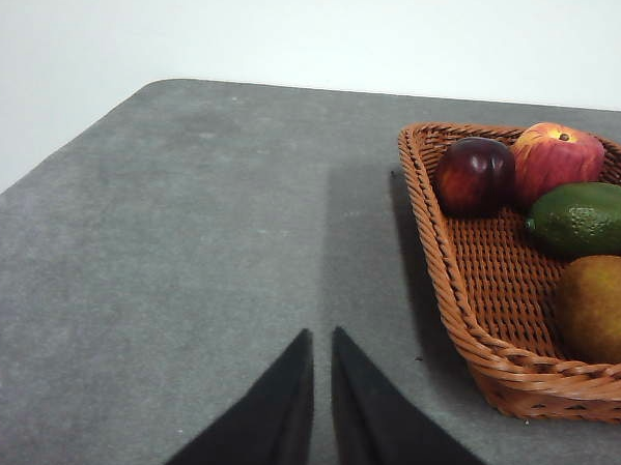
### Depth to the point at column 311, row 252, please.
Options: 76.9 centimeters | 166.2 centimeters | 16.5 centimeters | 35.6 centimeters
35.6 centimeters

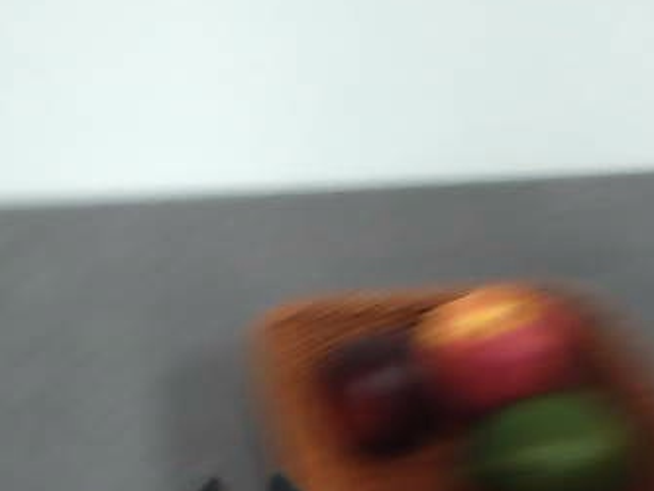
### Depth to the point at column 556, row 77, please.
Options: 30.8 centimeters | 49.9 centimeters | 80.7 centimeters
80.7 centimeters

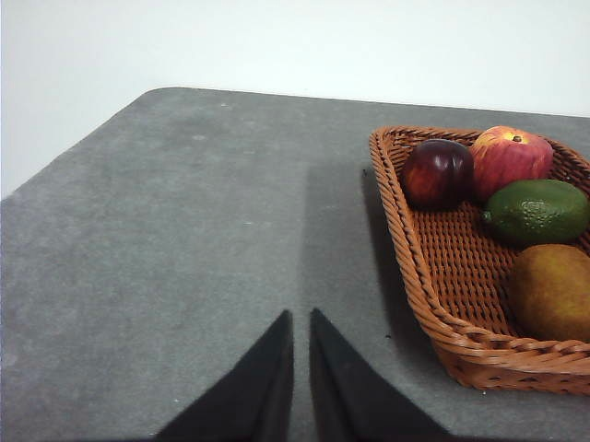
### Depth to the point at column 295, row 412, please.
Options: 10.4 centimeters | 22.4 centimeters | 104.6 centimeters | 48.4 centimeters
22.4 centimeters

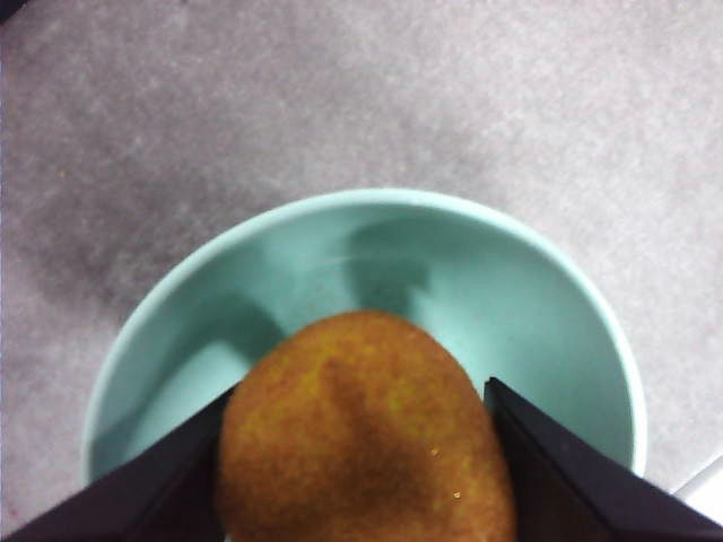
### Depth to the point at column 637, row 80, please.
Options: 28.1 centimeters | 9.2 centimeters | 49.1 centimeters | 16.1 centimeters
16.1 centimeters

